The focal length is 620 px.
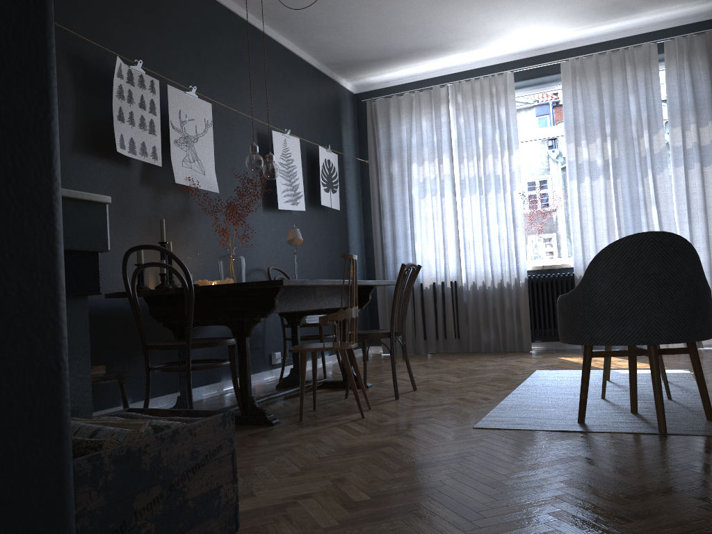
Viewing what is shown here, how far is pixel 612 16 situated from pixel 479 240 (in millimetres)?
2338

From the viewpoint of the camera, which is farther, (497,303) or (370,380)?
(497,303)

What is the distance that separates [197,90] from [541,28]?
3.26 meters

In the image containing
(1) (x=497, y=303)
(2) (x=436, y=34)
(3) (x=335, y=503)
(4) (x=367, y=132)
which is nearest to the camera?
(3) (x=335, y=503)

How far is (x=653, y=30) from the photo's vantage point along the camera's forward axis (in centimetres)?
575

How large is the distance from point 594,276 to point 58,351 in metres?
2.13

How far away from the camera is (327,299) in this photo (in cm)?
383

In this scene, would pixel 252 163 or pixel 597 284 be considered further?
pixel 252 163

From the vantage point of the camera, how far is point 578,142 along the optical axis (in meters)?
5.81

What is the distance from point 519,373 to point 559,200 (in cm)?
228

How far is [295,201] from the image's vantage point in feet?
17.8

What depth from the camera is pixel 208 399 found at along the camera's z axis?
4.13 m

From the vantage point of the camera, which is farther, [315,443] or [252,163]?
[252,163]

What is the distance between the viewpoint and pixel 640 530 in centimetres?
151

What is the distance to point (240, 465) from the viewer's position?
2.36m

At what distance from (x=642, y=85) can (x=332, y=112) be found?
2.98 m

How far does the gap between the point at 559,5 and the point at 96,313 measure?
4435 millimetres

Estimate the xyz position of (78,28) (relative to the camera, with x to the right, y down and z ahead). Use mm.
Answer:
(-1561, -1397, 3472)

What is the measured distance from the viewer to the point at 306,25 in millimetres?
5328

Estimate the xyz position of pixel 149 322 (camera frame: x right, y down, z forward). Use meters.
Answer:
(-1.28, 0.28, 3.81)

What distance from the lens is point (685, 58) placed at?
5.50m

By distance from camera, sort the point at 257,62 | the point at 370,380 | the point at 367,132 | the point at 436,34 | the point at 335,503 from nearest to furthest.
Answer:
the point at 335,503 < the point at 370,380 < the point at 257,62 < the point at 436,34 < the point at 367,132

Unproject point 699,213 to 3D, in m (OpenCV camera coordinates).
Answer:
(3.03, -0.56, 5.44)
